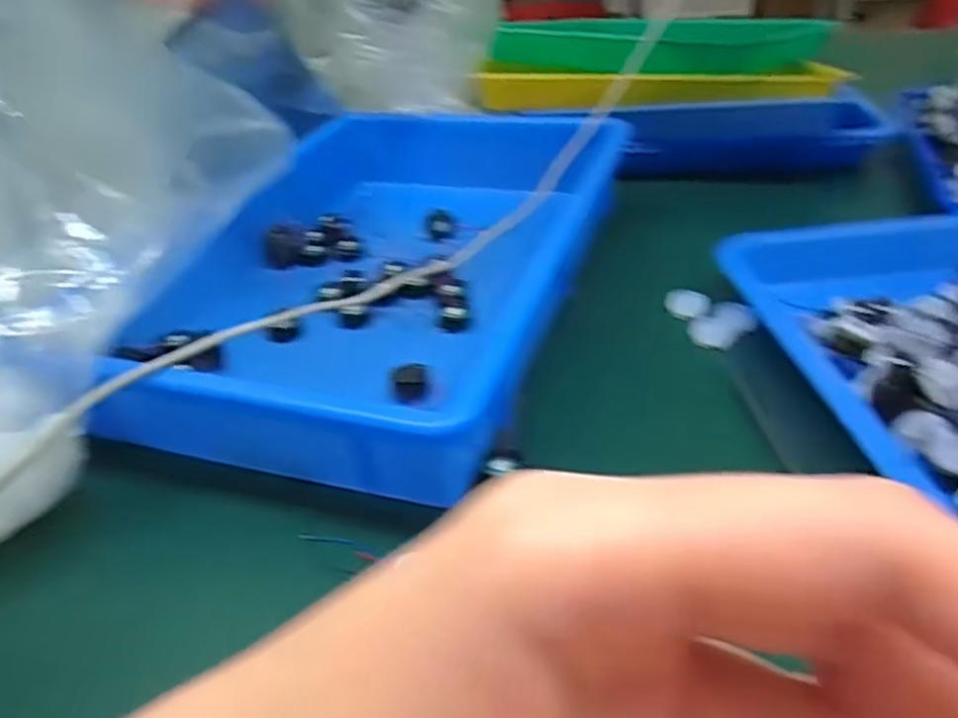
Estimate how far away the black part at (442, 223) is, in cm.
52.7
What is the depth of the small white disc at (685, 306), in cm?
44.2
